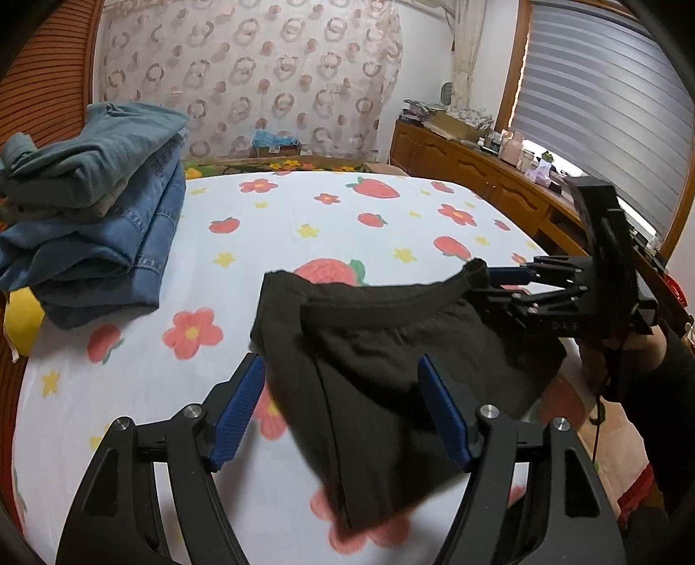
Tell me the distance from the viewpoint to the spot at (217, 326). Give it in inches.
6.9 in.
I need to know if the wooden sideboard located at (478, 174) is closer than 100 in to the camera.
Yes.
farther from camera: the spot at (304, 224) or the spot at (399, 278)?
The spot at (304, 224).
